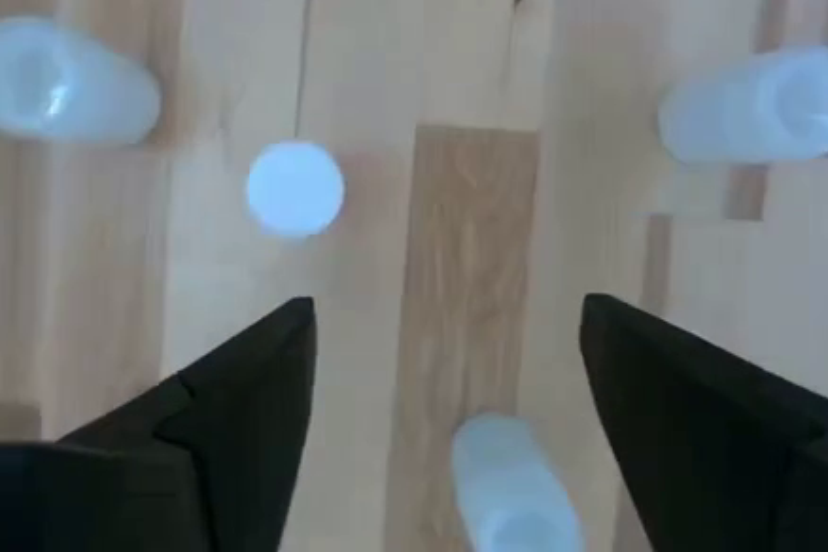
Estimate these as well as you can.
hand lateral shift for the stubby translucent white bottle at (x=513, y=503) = 0.024 metres right
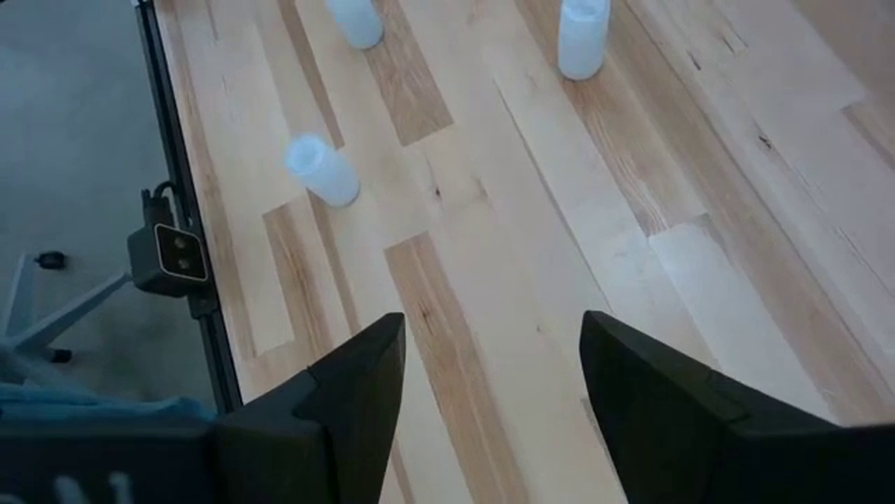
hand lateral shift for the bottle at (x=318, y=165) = 0.103 metres left
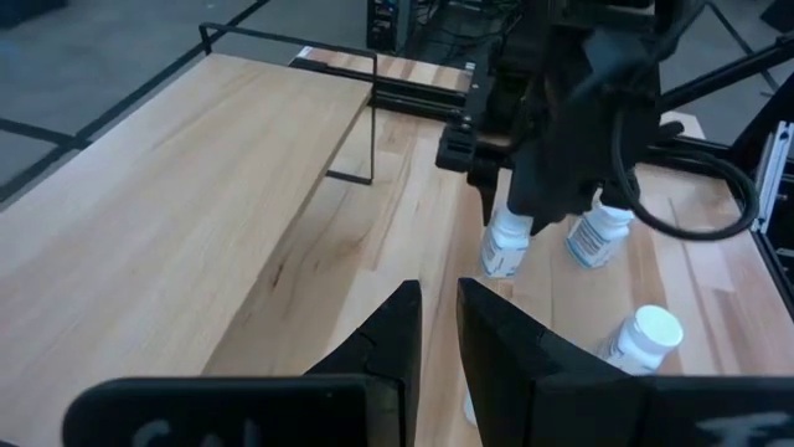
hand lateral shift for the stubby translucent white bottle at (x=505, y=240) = 0.097 metres right
